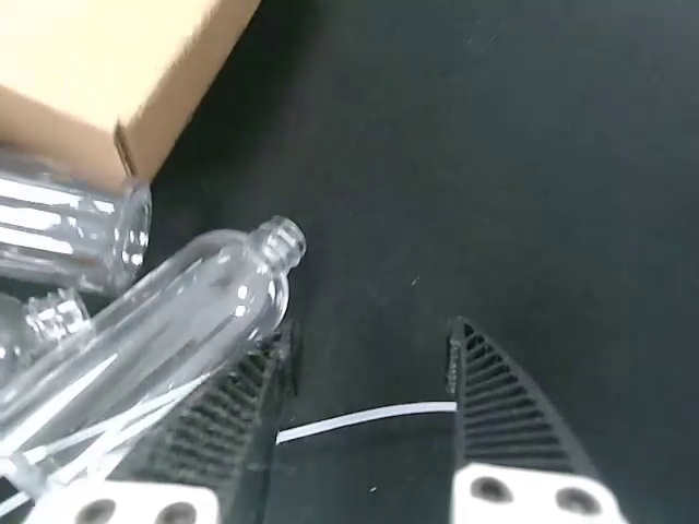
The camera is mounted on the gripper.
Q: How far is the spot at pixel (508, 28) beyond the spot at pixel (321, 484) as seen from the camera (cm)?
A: about 7.5cm
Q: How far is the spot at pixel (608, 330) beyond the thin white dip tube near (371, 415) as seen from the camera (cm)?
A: about 3.3cm
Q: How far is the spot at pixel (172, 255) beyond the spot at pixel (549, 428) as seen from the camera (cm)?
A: about 9.4cm
